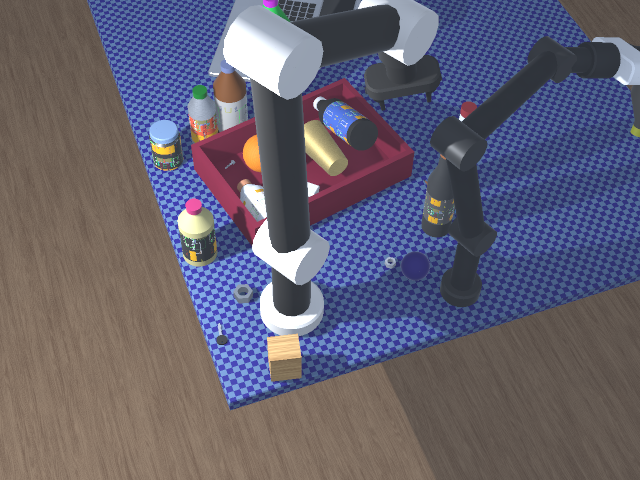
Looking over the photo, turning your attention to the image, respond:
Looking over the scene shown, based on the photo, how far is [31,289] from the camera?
274.0 centimetres

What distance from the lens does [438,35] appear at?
2356mm

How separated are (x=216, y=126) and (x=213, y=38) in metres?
0.345

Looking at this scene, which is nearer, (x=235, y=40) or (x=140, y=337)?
(x=235, y=40)

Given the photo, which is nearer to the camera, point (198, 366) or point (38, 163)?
point (198, 366)

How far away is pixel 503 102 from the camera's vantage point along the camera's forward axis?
156.3 cm

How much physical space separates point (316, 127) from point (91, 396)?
99.2cm

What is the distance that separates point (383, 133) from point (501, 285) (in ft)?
1.372

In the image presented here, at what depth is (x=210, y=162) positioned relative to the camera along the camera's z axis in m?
1.995

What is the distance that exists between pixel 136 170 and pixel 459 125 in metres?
1.728

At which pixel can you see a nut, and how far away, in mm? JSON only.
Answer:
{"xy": [244, 297], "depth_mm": 1863}

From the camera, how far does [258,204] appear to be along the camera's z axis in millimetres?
1952

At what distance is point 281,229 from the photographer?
5.273 ft

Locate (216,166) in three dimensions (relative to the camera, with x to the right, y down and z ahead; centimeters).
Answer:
(-22.0, -15.6, 208.5)

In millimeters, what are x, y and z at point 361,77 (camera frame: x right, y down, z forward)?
(96, -374, 2263)

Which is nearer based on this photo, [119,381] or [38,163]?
[119,381]

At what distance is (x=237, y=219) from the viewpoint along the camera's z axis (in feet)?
6.451

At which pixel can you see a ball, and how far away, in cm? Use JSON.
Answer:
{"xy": [415, 265], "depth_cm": 187.2}

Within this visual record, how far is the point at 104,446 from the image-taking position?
245.3 centimetres
